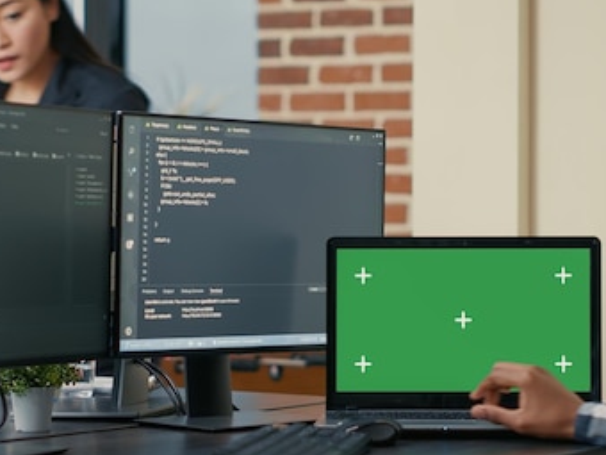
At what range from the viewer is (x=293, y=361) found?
378 cm

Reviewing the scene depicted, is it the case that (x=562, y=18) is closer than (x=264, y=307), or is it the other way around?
(x=264, y=307)

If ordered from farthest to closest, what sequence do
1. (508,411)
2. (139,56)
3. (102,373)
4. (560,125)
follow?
(139,56) > (560,125) > (102,373) > (508,411)

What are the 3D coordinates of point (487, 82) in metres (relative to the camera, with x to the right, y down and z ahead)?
(0.38, -0.30, 3.38)

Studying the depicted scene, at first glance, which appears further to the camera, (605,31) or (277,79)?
(277,79)

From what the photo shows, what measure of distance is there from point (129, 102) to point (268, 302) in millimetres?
1312

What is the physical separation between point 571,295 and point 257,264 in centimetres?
48

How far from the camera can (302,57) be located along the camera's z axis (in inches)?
153

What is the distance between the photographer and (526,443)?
83.1 inches

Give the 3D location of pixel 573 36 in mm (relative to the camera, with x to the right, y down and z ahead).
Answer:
(554, -392, 3330)

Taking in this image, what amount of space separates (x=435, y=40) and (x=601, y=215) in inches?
20.5

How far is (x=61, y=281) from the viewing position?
2.21 m

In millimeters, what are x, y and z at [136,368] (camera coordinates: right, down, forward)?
(-266, 225, 2631)

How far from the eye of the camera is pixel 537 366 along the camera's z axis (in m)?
2.21

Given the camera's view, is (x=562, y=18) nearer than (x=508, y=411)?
No

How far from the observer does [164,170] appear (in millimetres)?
2345

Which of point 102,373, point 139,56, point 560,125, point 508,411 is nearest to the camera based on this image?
point 508,411

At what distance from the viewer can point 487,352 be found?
2286 millimetres

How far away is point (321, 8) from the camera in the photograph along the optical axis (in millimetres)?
3847

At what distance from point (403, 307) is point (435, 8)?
1303mm

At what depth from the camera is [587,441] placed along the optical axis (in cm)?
208

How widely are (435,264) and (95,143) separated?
1.65 ft

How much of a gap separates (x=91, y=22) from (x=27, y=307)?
275 cm
